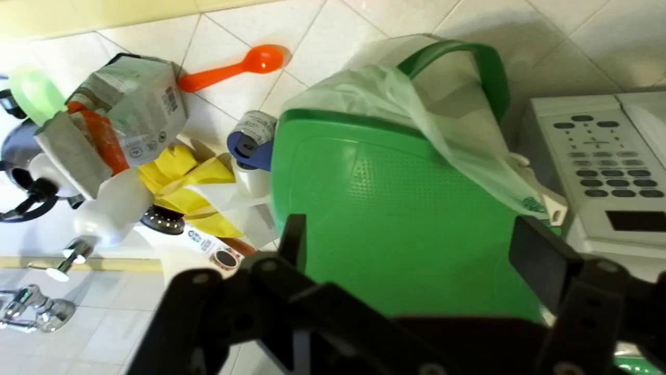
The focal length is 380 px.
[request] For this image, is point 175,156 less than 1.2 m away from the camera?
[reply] Yep.
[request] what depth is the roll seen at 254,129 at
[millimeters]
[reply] I'd estimate 484 mm.
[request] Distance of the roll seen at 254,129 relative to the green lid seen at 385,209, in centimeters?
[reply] About 28.0 cm, straight-line.
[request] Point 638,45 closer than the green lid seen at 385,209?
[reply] Nope.
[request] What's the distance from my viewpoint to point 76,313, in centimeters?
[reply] Approximately 81.2 cm.
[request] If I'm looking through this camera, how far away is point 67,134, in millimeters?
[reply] It's 396 mm away.
